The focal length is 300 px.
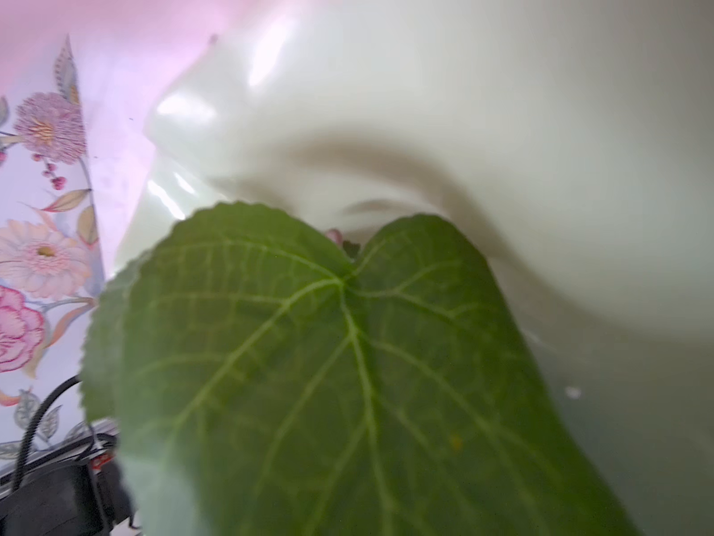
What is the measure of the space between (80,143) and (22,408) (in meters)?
0.452

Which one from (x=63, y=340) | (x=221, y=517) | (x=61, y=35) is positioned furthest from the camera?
(x=63, y=340)

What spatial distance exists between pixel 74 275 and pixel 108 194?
238mm

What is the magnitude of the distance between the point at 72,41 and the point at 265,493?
0.544 metres

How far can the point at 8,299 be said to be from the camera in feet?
1.395

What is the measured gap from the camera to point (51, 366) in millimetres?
500

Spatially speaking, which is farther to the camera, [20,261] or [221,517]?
[20,261]

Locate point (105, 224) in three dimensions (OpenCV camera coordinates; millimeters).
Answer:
(-357, -57, 391)

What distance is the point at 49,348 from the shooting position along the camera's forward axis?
0.487 m

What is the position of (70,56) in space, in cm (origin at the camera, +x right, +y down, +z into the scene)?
(-41.3, -28.6, 38.2)

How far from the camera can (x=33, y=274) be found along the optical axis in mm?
438

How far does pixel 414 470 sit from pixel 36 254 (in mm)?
645

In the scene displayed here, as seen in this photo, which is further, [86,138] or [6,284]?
[6,284]

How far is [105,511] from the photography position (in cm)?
30.2

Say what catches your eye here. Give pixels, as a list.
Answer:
- broad green fabric leaf (332, 371)

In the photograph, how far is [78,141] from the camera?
0.422 metres

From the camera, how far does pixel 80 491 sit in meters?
0.286

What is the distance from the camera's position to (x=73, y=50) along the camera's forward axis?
1.120ft
